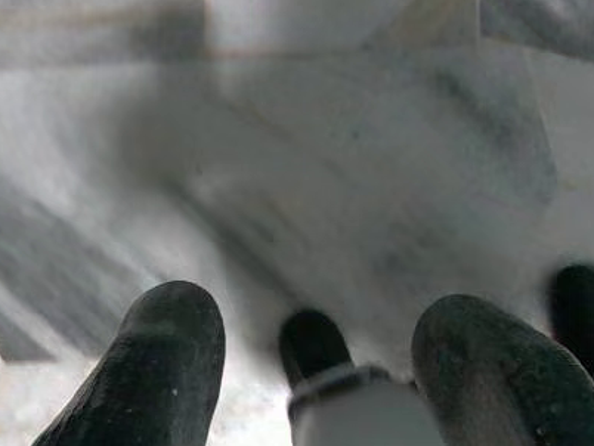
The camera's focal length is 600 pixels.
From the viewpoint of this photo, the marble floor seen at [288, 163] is 671 mm away.
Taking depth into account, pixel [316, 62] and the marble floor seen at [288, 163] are 115 mm apart.
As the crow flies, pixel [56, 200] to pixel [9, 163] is 65 mm.
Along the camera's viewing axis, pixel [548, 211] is 665 mm out.
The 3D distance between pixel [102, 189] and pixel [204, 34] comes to 196 mm.
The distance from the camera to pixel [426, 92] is 664 mm.
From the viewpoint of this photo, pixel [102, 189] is 637 mm away.
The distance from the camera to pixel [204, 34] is 641 mm.
